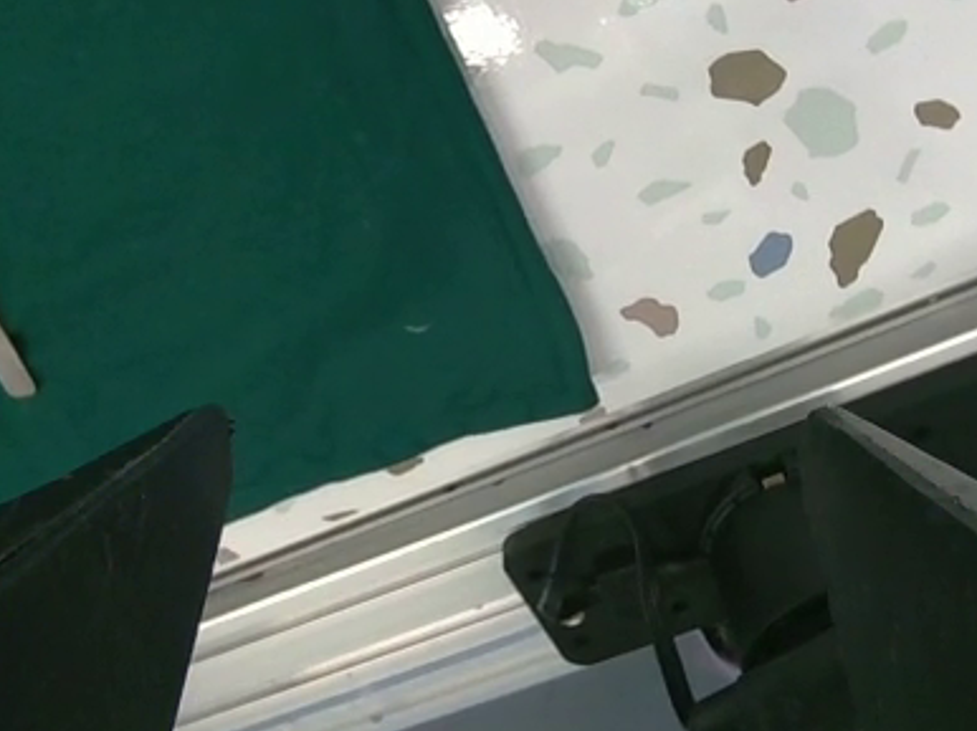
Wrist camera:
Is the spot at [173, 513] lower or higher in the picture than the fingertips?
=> lower
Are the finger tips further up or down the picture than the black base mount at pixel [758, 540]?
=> up
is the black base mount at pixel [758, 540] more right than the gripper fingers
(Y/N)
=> Y
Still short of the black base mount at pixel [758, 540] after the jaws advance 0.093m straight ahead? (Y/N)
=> N
